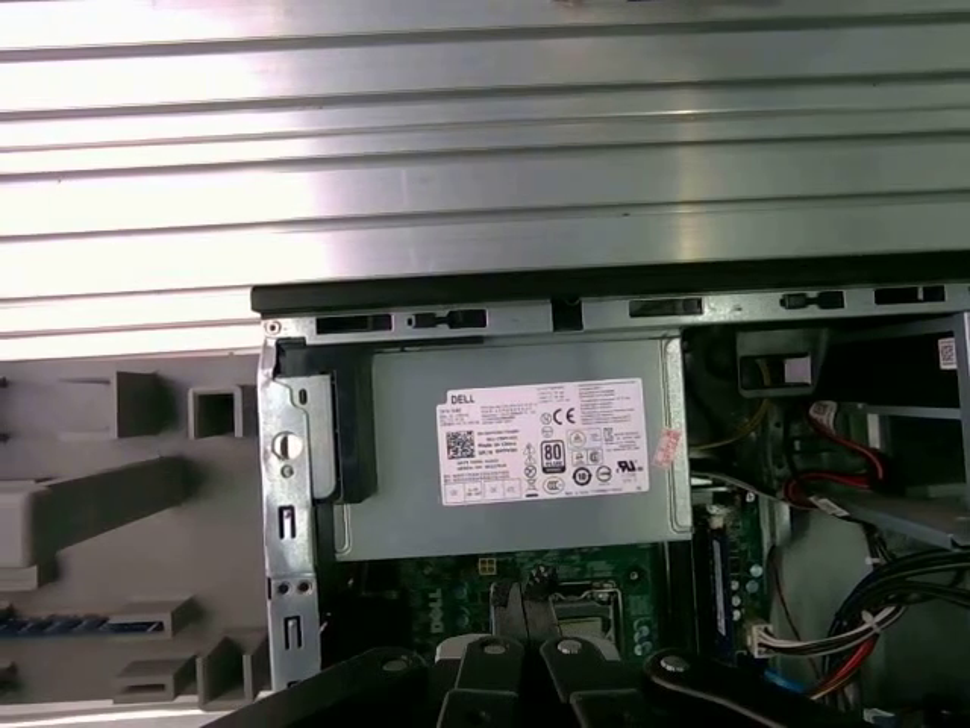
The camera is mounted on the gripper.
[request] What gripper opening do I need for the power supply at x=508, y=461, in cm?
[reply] 10.9 cm
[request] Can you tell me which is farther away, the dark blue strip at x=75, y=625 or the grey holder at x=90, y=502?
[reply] the dark blue strip
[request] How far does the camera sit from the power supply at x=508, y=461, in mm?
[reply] 222 mm
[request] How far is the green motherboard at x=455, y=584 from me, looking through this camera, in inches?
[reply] 14.1 in
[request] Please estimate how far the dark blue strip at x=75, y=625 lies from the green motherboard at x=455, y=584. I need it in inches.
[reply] 8.8 in
